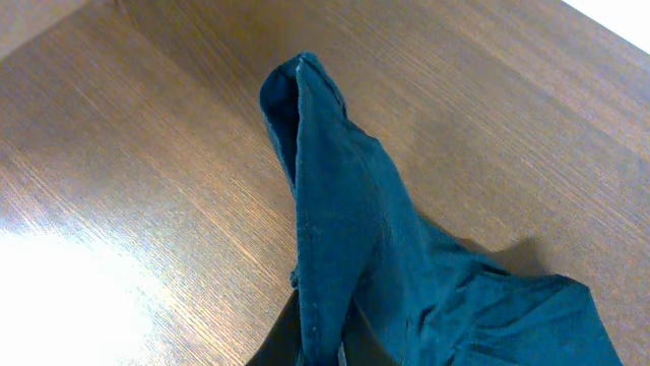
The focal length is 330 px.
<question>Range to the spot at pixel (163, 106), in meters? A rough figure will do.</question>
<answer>About 0.37 m from the camera.</answer>
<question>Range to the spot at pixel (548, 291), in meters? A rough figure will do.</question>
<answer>About 0.32 m from the camera.</answer>
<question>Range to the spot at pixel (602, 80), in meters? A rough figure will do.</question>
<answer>About 0.42 m from the camera.</answer>
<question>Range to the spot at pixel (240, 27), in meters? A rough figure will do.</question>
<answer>About 0.41 m from the camera.</answer>
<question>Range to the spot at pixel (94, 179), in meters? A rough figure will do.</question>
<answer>About 0.34 m from the camera.</answer>
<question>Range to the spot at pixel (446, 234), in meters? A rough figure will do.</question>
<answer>About 0.34 m from the camera.</answer>
